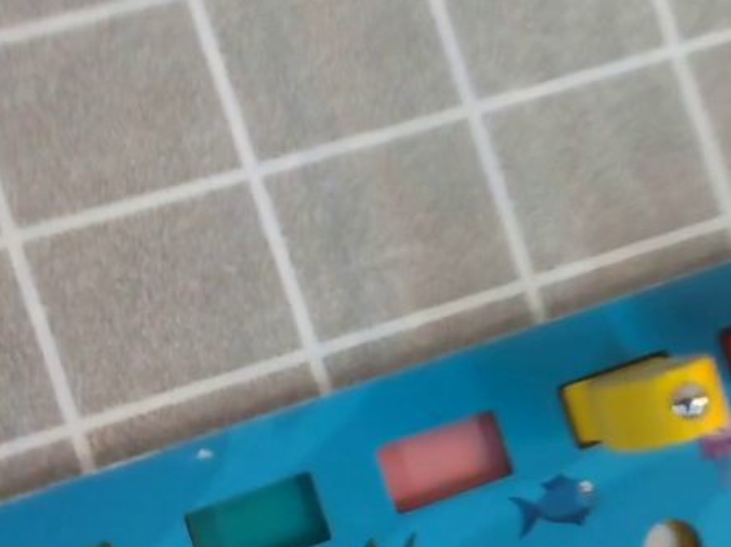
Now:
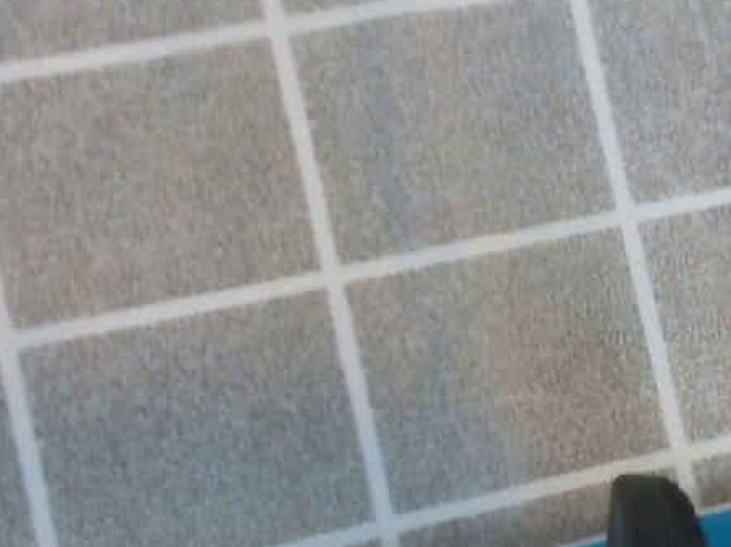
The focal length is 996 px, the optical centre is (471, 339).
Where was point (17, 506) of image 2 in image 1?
[33, 357]
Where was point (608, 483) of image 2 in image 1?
[476, 309]
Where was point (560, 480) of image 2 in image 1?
[439, 309]
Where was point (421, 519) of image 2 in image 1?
[338, 345]
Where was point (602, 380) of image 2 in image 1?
[464, 233]
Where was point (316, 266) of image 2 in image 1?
[239, 165]
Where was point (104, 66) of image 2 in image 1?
[63, 28]
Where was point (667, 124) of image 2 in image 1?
[496, 38]
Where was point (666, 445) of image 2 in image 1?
[517, 277]
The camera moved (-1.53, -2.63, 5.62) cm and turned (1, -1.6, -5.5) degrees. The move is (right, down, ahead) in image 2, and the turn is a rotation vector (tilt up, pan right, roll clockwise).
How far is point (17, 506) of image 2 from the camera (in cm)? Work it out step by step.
Match in image 1: (33, 357)
Lens distortion: small
With the camera's turn undone = (33, 357) rotated by (-1, 1.6, 5.5) degrees = (65, 334)
Parallax in y = 334 - 506 = -172 px
Pixels from centre = 334 - 339 = -5 px
Depth = (focal length * move down - pixels from centre * move ahead) / parallax = (996 * (-2.63) - (-5) * 5.62) / (-172) = (-2619.48 - (-28.1)) / (-172) = -2591.38 / (-172) = 15.1 cm
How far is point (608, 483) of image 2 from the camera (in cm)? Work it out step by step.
Match in image 1: (476, 309)
Lens distortion: small
With the camera's turn undone = (476, 309) rotated by (-1, 1.6, 5.5) degrees = (506, 328)
Parallax in y = 328 - 483 = -155 px
Pixels from centre = 328 - 339 = -11 px
Depth = (focal length * move down - pixels from centre * move ahead) / parallax = (996 * (-2.63) - (-11) * 5.62) / (-155) = (-2619.48 - (-61.82)) / (-155) = -2557.66 / (-155) = 16.5 cm
